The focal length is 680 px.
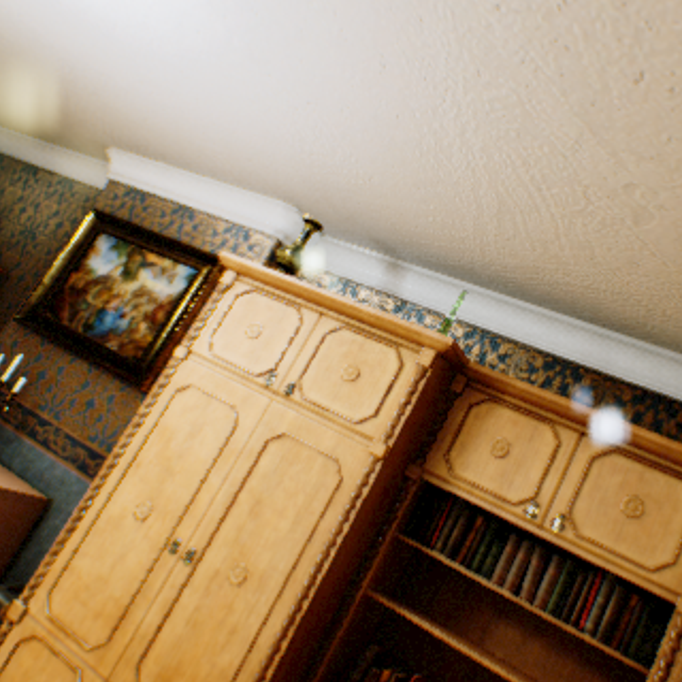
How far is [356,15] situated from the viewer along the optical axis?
236 cm

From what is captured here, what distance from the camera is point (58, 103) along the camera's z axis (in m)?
5.26

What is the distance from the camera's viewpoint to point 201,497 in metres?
3.35

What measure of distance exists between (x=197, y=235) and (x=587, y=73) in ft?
11.3

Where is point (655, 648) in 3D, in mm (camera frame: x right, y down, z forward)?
(1260, 1231, 2584)

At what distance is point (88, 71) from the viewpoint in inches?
170

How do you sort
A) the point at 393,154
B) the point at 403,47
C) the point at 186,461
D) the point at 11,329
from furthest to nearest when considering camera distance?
the point at 11,329, the point at 186,461, the point at 393,154, the point at 403,47

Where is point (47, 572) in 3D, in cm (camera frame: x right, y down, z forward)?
(-138, 111, 354)

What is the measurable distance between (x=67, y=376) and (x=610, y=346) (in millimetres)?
3561

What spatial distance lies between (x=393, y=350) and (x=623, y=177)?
134 centimetres

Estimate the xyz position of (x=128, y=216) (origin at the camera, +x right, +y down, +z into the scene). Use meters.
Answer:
(-1.53, -0.93, 5.35)

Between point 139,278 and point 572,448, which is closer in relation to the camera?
point 572,448

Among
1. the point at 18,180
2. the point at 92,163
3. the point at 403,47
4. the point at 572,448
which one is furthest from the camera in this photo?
the point at 18,180

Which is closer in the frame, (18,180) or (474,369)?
(474,369)

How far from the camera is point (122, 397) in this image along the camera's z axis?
4637 mm

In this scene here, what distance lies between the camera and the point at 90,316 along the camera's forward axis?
504 centimetres

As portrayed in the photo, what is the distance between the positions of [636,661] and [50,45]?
446 cm

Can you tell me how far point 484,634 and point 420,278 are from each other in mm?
2147

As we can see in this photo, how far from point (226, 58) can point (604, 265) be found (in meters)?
1.96

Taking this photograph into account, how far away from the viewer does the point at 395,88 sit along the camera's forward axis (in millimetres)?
2636

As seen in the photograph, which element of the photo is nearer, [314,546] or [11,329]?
[314,546]

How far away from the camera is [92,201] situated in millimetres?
6154

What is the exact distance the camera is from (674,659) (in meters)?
2.46
